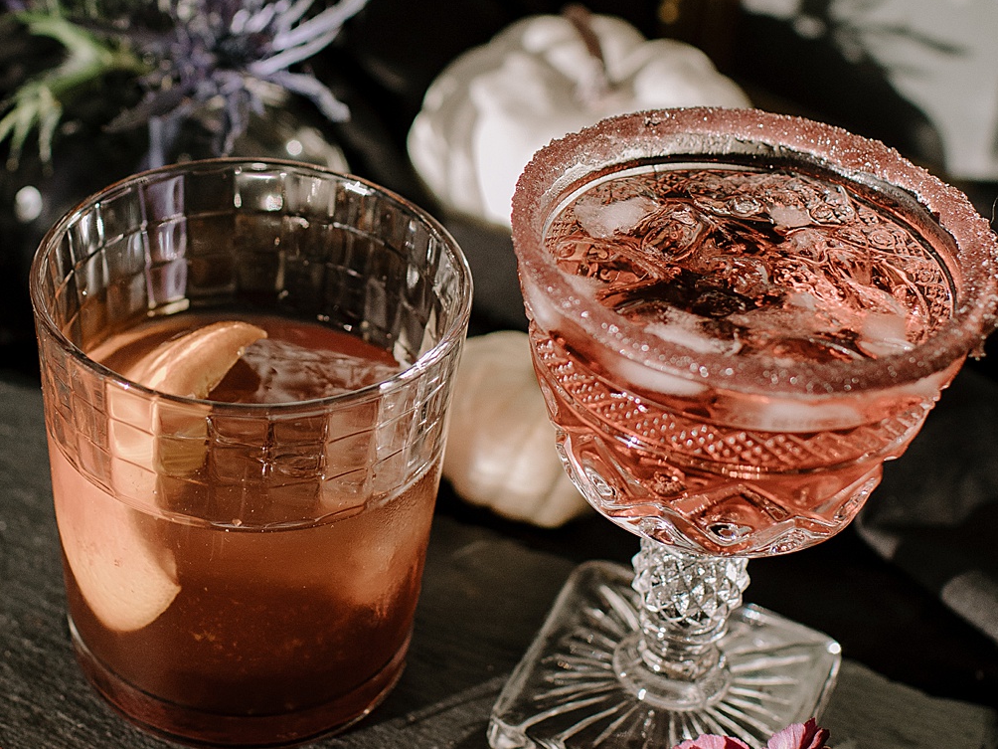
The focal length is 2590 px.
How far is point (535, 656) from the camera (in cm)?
55.3
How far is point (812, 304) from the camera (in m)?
0.496
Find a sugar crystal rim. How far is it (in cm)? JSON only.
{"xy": [759, 143], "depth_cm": 52.5}
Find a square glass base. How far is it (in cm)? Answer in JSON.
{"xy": [618, 721], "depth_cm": 53.8}
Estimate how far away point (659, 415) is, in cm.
47.5
